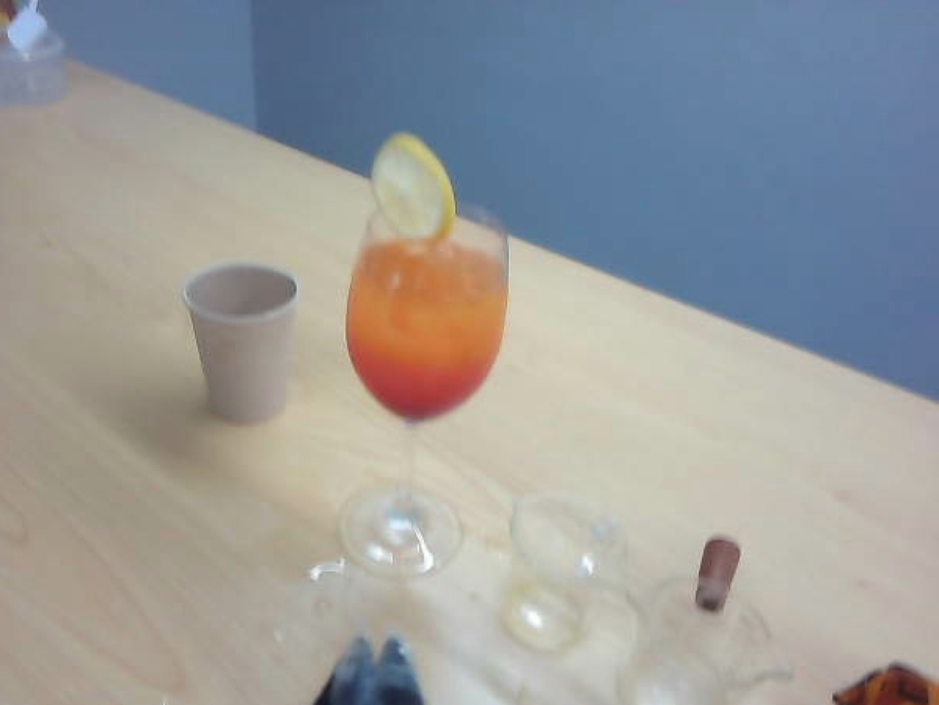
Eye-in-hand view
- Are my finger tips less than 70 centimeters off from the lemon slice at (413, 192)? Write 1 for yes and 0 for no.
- 1
